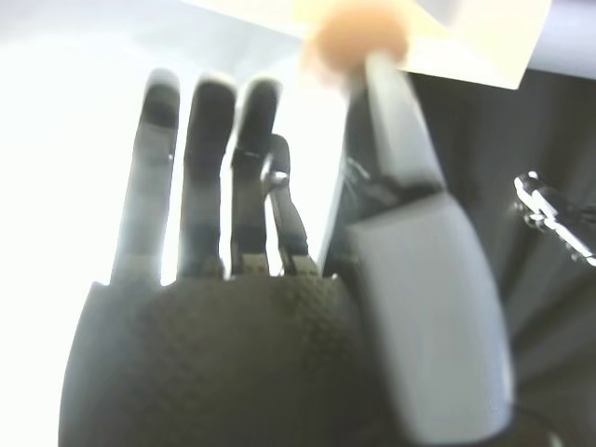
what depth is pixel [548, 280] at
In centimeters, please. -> 70.8 cm or so.
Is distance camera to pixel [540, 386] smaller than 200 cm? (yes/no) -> Yes.
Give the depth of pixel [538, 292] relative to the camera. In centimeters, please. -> Estimated at 72.8 cm.
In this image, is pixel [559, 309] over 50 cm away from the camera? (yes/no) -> Yes.
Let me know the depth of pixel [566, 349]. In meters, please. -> 0.722 m.
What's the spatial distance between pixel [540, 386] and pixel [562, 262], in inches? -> Close to 14.7 in.
